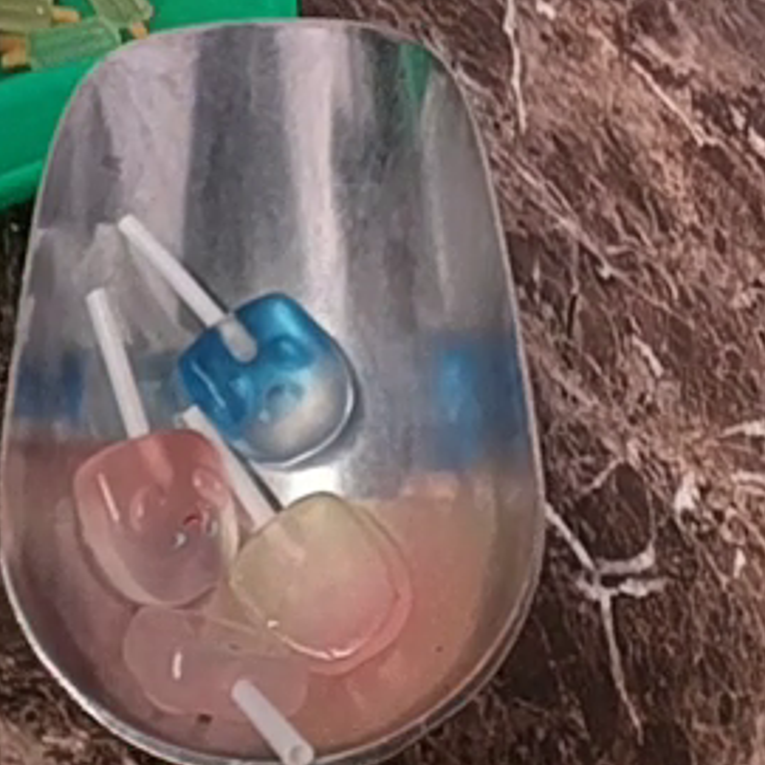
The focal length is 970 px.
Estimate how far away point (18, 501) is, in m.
0.093
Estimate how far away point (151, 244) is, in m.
0.109
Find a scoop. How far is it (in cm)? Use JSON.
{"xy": [300, 159], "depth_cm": 11.7}
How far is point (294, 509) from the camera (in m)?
0.095
